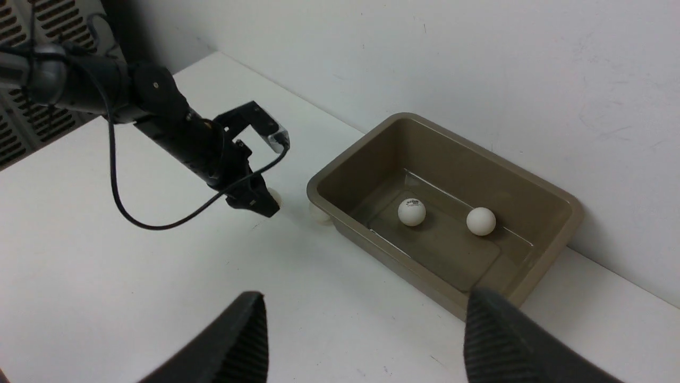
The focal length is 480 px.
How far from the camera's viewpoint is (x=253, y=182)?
2.010 ft

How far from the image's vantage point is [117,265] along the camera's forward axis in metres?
0.68

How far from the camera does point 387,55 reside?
70.9 cm

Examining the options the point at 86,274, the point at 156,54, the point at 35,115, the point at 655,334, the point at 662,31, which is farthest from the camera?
the point at 156,54

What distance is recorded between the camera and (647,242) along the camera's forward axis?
605 mm

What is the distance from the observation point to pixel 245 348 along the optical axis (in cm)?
9.6

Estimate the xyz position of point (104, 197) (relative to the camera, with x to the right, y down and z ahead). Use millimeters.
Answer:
(-385, -5, 760)

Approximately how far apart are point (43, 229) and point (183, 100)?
0.38 meters

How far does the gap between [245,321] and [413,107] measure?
2.205 feet

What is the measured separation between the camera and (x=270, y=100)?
0.92m

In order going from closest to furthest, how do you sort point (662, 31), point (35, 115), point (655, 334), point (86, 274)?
point (662, 31) → point (655, 334) → point (86, 274) → point (35, 115)

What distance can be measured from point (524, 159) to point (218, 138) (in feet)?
1.32

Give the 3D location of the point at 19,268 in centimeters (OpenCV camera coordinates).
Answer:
(-46.1, 9.6, 67.5)

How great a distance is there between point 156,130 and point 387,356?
0.37m

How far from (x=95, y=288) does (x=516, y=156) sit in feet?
1.97

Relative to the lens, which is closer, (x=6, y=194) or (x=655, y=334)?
(x=655, y=334)

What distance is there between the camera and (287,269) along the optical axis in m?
0.67

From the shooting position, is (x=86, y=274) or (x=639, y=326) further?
(x=86, y=274)

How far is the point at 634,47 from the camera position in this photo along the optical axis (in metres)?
0.48

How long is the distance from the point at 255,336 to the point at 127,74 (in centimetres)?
43.7

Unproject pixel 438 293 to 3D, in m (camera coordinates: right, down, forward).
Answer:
(0.100, 0.106, 0.548)

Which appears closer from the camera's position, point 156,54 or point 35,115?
point 35,115

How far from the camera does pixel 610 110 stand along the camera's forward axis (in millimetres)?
534
